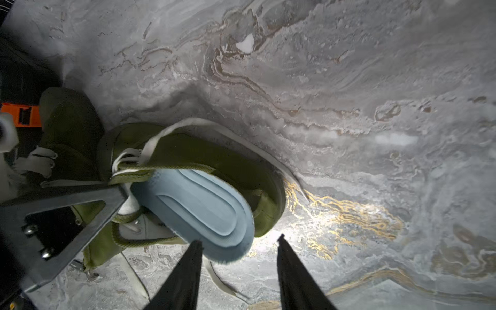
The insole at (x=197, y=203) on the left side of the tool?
yes
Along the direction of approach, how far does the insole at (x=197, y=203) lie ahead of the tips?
~7.0 cm
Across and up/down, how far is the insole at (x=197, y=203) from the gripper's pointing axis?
4.4 cm to the left / 3.2 cm down
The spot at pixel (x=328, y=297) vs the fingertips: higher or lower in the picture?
lower
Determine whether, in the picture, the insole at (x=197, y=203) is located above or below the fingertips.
above
